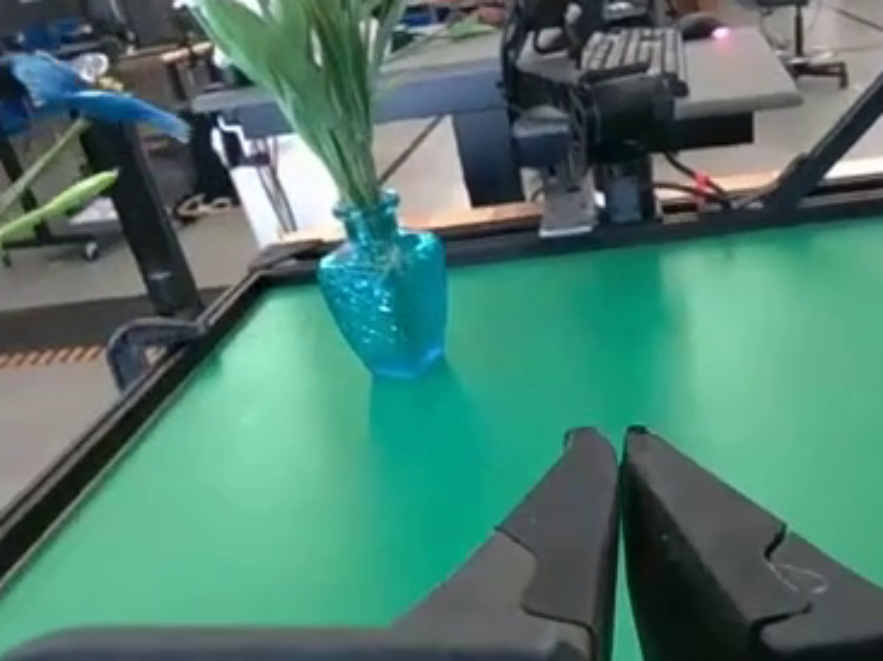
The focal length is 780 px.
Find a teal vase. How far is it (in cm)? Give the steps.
Pixel: (384, 271)
Endpoints: (383, 191), (383, 377)
Size in the image = 377 - 191 = 186 px
Actual size ≈ 13.1 cm
Depth = focal length * actual size / size in the image = 780 * 13.1 / 186 = 54.9 cm
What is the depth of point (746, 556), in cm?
6.9
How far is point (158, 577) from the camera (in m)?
0.405
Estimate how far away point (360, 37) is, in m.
0.482
